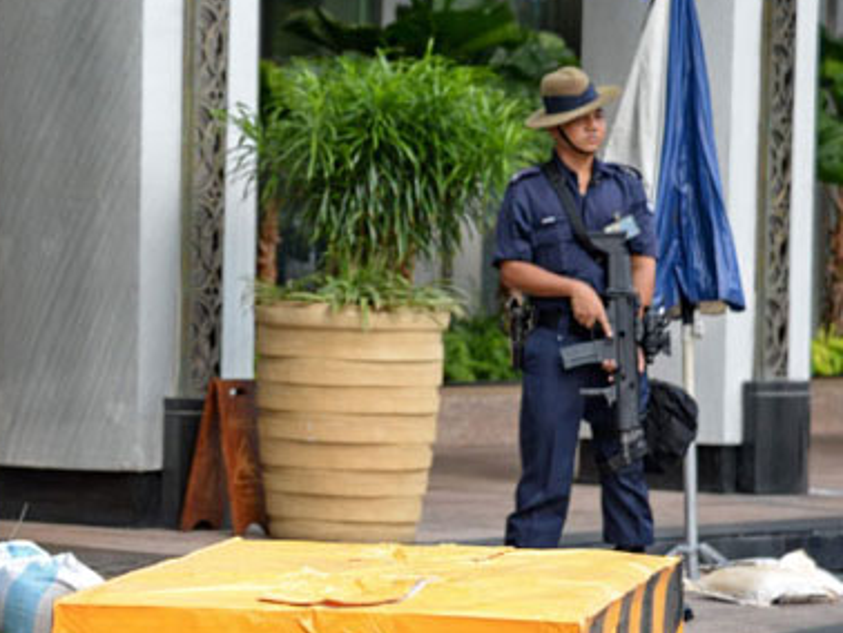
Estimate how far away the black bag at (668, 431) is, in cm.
1458.4
